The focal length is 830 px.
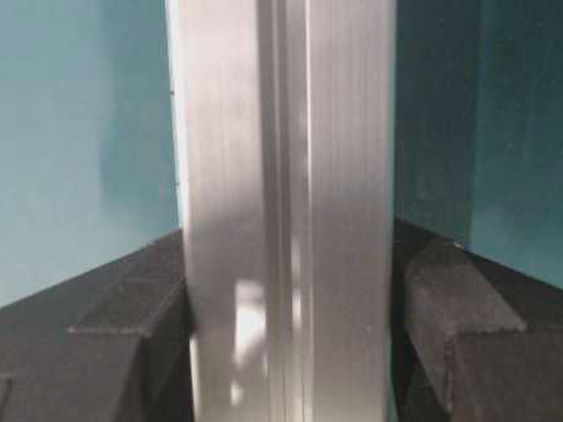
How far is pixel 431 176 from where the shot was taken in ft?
0.550

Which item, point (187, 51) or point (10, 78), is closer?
point (187, 51)

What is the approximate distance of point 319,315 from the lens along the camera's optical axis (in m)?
0.114

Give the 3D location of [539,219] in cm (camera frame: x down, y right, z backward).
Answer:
(0.2, 5.3, -16.9)

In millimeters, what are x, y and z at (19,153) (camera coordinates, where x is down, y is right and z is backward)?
(-12, -54, -171)

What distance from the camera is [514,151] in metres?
0.165

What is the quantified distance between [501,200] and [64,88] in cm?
9.2

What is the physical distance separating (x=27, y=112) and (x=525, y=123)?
0.329 feet

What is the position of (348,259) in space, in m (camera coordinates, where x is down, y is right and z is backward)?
(0.007, 0.009, -0.112)

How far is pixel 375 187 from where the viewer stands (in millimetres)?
110

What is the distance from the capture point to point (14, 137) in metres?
0.170

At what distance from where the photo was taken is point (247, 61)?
0.106 meters

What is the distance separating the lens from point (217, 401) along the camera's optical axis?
11.8 cm

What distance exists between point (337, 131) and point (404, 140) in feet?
0.197

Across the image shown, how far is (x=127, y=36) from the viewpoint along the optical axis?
16.2cm

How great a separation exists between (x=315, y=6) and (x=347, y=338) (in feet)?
0.149

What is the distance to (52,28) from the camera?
162 mm

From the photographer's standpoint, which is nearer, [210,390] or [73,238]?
[210,390]

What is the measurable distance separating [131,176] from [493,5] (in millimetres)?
80

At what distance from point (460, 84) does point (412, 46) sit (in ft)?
0.040
